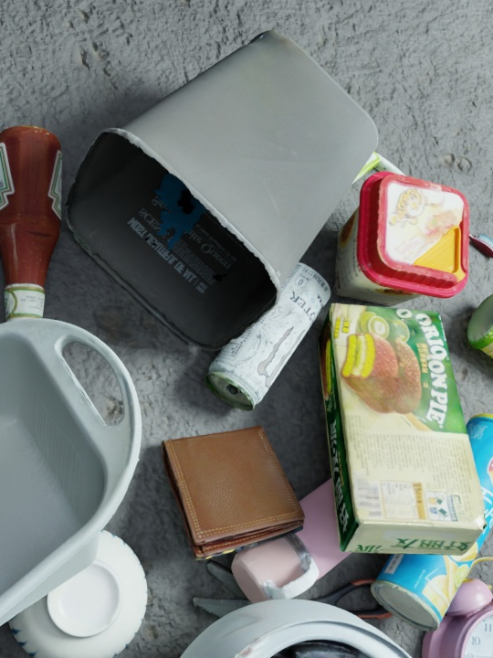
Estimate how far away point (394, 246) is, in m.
0.781
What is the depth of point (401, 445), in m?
0.735
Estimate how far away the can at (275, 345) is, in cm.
80.6
